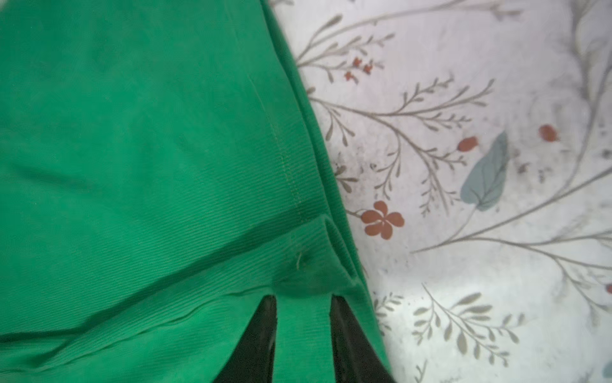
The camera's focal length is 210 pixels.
### What forward advance puts the fingertips level with the green fabric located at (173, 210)? Give it in mm. Roughly is fine.
36 mm.

### How far must I translate sideways so my jaws align with the green fabric? Give it in mm. Roughly is fine.
Left 69 mm.

### Tell me whether the green fabric is above or below the gripper axis in the wrist view, and how far. Give it in mm. Roughly is fine.
Up 25 mm.

